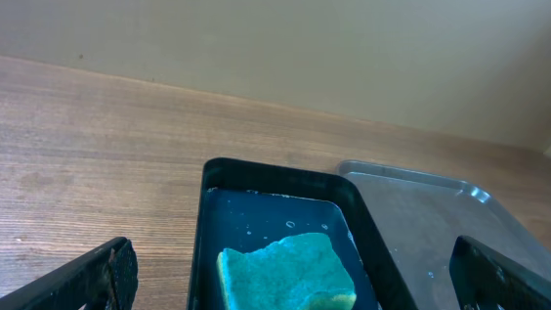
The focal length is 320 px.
Still short of the green sponge after the jaws advance 7 cm straight ahead?
Yes
How far to the left or right of where the gripper is pointing is the green sponge in cm? Number only. Use signs: + is right.
-0.6
Is the tray at (428, 208) beyond where the jaws end up after a 20 cm advance along their pointing direction?
Yes
In the left-right direction, how far is the tray at (428, 208) from the fingers in cm? Number only. Count right as positive.
+20.1
